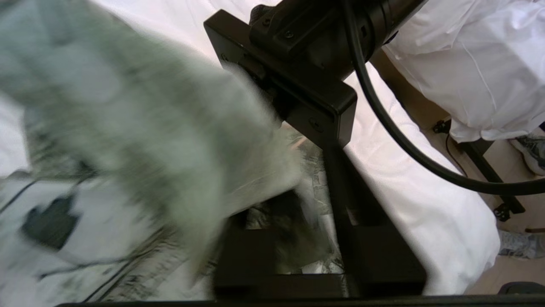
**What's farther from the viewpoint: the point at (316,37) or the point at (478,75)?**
the point at (478,75)

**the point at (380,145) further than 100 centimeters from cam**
no

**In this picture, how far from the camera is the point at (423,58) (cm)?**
83.8 centimeters

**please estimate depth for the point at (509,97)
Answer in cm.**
74.7 centimeters

